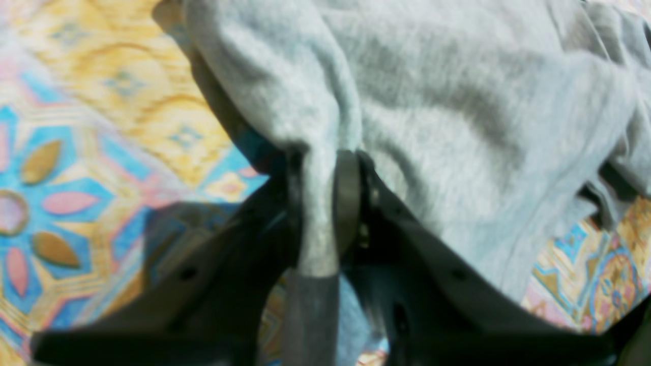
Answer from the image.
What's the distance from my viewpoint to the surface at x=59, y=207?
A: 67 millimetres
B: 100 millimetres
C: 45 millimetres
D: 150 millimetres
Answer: B
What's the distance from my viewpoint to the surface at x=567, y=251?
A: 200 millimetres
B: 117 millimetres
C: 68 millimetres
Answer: A
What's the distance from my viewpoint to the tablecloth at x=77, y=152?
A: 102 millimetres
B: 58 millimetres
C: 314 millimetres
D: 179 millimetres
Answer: A
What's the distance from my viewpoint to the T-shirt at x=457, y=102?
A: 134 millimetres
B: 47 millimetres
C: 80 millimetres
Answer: A
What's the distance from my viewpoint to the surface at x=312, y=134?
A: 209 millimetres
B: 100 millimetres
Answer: B
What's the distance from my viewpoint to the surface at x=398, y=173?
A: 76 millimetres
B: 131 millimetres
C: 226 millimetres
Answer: B
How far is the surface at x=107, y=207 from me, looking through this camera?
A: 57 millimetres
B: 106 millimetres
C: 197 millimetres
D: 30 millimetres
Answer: B
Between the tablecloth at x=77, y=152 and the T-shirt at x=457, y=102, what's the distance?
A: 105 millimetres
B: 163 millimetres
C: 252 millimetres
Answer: B
